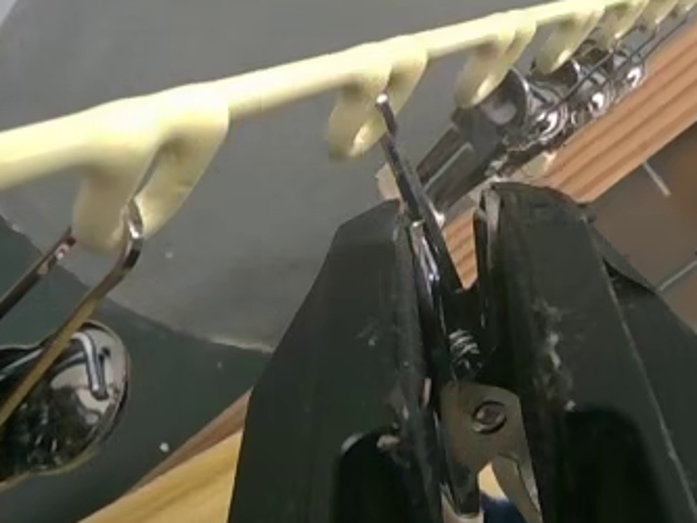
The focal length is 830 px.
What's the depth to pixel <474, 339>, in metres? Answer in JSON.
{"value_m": 0.088}
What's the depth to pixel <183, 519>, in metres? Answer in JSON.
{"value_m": 0.346}
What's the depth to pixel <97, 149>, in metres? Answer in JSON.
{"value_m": 0.077}
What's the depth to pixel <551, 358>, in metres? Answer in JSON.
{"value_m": 0.067}
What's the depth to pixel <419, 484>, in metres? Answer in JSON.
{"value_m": 0.066}
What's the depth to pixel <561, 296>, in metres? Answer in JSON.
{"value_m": 0.073}
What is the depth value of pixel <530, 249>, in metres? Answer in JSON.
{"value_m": 0.079}
